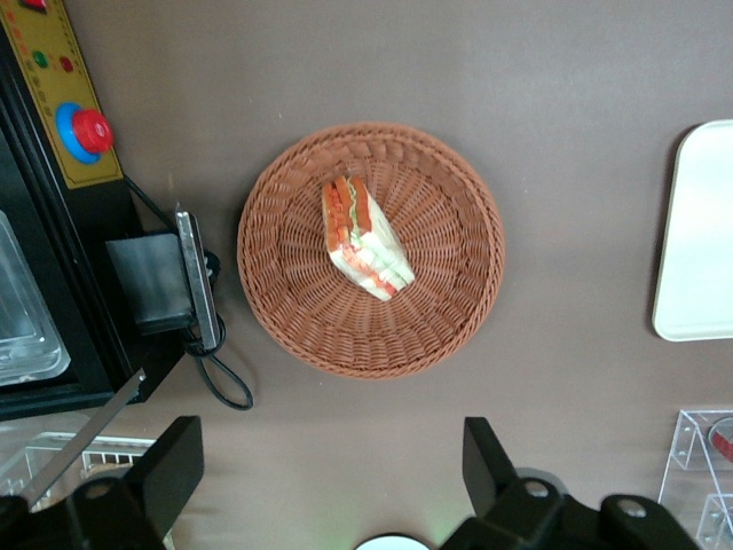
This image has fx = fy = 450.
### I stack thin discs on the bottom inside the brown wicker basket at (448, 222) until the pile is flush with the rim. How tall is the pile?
4.4 centimeters.

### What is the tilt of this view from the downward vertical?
18 deg.

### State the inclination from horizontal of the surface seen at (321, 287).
8 deg.

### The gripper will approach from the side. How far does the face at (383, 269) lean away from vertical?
50 deg.

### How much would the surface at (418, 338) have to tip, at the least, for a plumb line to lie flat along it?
44 deg.

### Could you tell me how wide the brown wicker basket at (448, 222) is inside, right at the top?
26.5 centimeters.

